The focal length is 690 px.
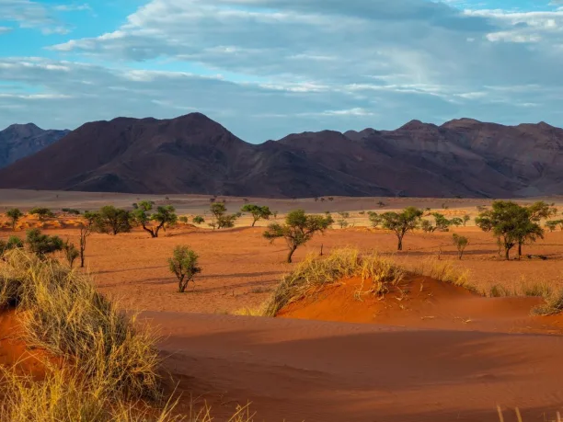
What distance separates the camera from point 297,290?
733 inches

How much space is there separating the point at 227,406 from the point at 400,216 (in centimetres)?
3311

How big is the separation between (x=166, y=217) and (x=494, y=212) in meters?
23.1

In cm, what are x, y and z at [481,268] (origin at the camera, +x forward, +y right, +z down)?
(3189, 898, 257)

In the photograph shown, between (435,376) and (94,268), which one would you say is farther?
(94,268)

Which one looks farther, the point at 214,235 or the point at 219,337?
the point at 214,235

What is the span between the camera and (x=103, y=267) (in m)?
32.8

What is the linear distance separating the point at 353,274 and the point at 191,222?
50256 millimetres

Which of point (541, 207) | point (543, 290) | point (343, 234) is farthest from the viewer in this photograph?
point (343, 234)

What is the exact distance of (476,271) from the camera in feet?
100

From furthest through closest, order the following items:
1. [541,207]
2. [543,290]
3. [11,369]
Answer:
[541,207] → [543,290] → [11,369]

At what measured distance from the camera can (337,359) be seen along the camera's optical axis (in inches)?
469

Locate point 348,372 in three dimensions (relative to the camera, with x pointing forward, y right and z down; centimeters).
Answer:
(1084, 103, 251)

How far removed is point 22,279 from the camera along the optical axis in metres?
9.33

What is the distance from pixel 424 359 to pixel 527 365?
1633 millimetres

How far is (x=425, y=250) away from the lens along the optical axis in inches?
1539

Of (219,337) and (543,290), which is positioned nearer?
(219,337)

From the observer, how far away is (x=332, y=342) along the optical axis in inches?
516

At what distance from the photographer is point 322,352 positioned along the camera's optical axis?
12415mm

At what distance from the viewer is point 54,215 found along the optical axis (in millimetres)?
63961

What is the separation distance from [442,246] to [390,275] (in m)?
23.9

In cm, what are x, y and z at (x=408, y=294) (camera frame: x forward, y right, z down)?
(1825, 329, 217)

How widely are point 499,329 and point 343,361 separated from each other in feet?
17.5
